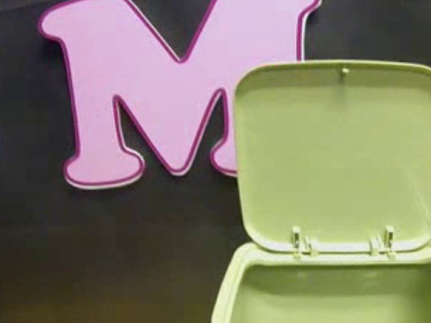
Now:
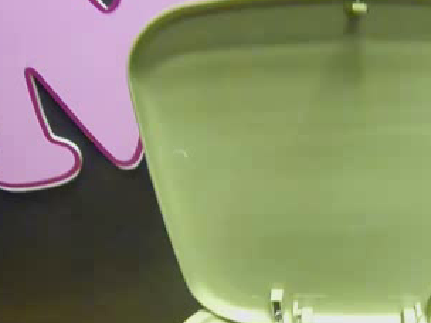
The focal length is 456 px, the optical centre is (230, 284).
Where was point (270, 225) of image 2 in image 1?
[295, 187]
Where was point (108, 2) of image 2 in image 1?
[181, 56]
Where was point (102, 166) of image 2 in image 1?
[158, 173]
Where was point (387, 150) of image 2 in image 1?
[358, 145]
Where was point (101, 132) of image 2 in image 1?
[163, 147]
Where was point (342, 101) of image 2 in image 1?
[336, 120]
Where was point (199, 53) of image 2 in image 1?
[270, 92]
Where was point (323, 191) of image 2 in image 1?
[325, 167]
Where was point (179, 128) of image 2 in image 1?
[254, 130]
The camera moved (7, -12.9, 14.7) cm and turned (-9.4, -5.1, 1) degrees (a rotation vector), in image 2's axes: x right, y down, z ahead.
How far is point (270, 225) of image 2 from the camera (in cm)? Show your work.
In image 1: (295, 187)
Lens distortion: too large to triangulate
Depth ~ 21.5 cm
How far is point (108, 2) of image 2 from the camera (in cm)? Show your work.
In image 1: (181, 56)
Lens distortion: too large to triangulate
Depth ~ 28.3 cm
